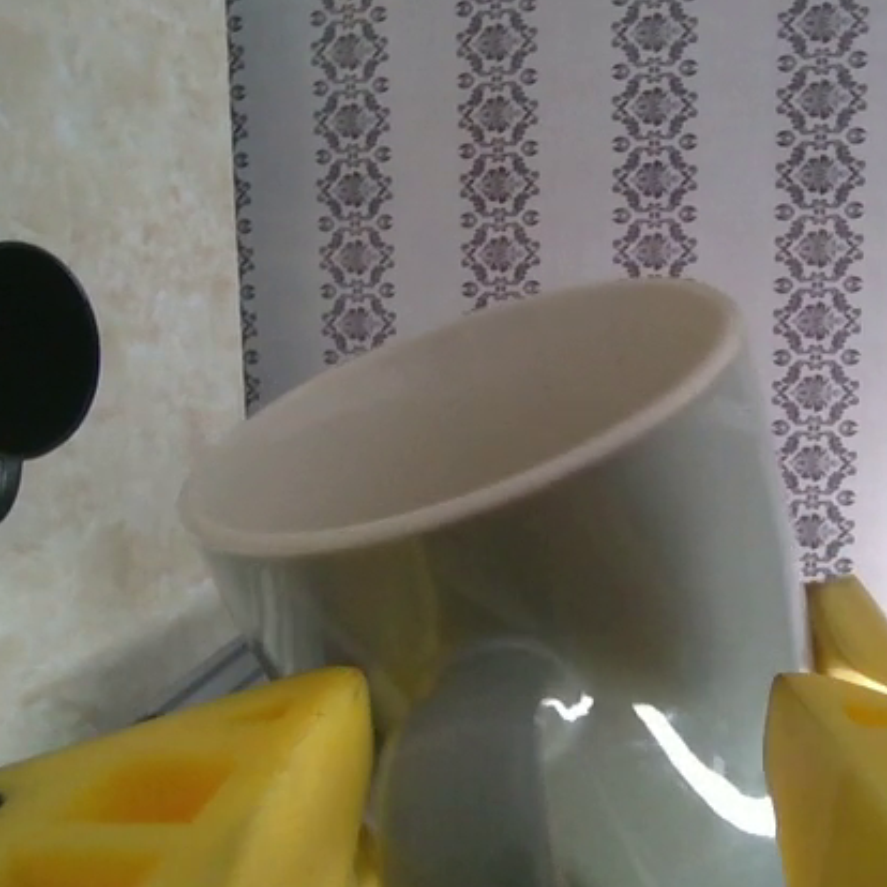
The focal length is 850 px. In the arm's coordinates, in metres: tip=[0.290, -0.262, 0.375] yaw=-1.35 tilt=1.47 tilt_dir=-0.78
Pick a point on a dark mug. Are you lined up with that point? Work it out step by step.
Dark mug: at (16, 356)
Going straight down, the gripper lands: left of the picture
Gap right in the picture ≈ 0.244 m
Gap up in the picture ≈ 0.085 m
Picture right, in the arm's axes = (cos(yaw), sin(yaw)) = (cos(-1.35), sin(-1.35)) = (0.219, -0.976)
Picture up, in the arm's axes = (-sin(yaw), cos(yaw)) = (0.976, 0.219)
Move = gap right · picture right + gap up · picture up = 0.244 · (0.219, -0.976) + 0.085 · (0.976, 0.219) = (0.136, -0.220) m
Goal = tip + move = (0.290, -0.262) + (0.136, -0.220) = (0.426, -0.482) m
Length of the move = √(0.136² + (-0.220)²) = 0.259 m
Lined up (within 0.02 m)? 0.259 ≥ 0.02, so no
